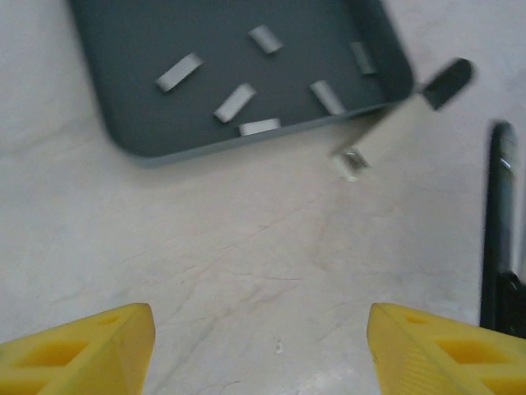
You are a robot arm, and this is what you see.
Input: What's the approach-axis offset to the dark grey tray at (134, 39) from the fingertips?
(A) 104 millimeters (B) 221 millimeters
Output: B
Input: How much should the claw move across and up or down to aim at the dark grey tray?
(A) right 101 millimeters / down 75 millimeters (B) left 101 millimeters / down 75 millimeters (C) left 101 millimeters / up 75 millimeters (D) right 101 millimeters / up 75 millimeters
Output: C
